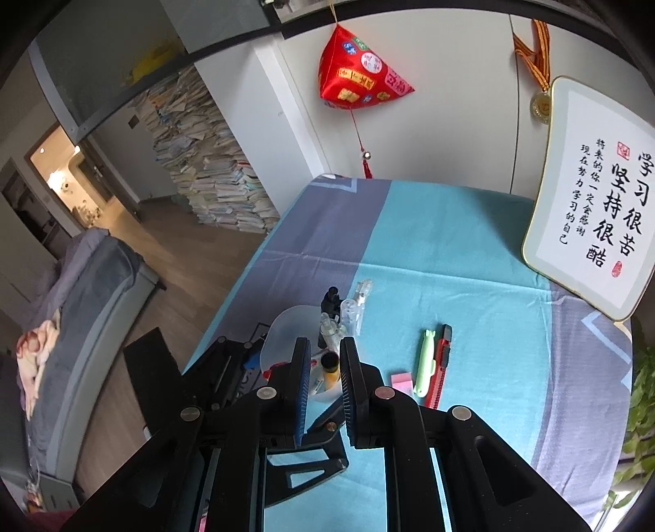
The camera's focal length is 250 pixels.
Say which is nearer to the lens: point (348, 382) or point (378, 167).
Answer:
point (348, 382)
Say which is nearer to the lens: point (129, 233) or point (164, 321).
Answer:
point (164, 321)
Say which is nearer to the lens: point (238, 226) or point (319, 429).
Answer:
point (319, 429)
Say the depth of point (335, 446). [metres] Roughly is fine. Leave out the unit.
Answer:
0.14
how far point (378, 167) from point (335, 446)
[metres] Roughly is fine. Leave out the unit.
Answer:
0.65
Report the point-to-point distance between point (348, 382) and point (238, 226). [metres] Roughly is fine. Leave out the unit.
Answer:
1.41
